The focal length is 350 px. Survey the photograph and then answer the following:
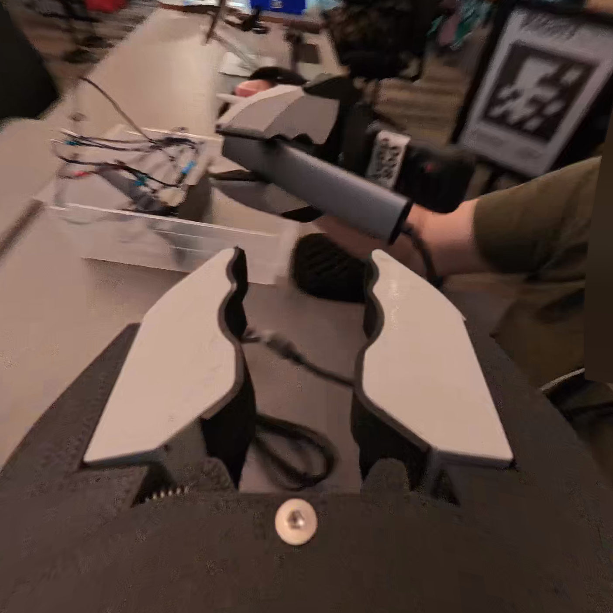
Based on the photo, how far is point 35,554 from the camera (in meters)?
0.054

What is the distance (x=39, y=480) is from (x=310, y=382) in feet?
1.180

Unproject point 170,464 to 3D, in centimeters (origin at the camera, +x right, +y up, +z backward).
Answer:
(-2.4, -2.7, -6.6)

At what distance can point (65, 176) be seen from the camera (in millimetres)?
422

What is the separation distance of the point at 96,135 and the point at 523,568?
36.70 inches

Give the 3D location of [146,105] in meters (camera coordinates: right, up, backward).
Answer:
(-0.408, 0.519, -0.855)

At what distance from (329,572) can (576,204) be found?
0.430 m

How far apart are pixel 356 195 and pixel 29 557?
0.468 ft

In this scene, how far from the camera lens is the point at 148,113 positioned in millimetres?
824

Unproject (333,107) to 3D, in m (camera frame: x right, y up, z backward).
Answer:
(0.017, 0.126, -0.209)

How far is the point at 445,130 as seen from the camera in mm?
2612

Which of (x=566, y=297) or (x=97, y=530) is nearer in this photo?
(x=97, y=530)

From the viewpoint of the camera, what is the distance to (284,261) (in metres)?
0.525

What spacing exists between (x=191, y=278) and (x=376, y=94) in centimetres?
214.0

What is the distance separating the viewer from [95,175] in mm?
485

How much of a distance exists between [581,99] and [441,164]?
24.75 inches

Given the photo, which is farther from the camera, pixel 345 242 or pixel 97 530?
pixel 345 242

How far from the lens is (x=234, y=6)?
1.524 metres

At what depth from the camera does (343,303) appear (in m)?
0.495

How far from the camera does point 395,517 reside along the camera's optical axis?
53 millimetres
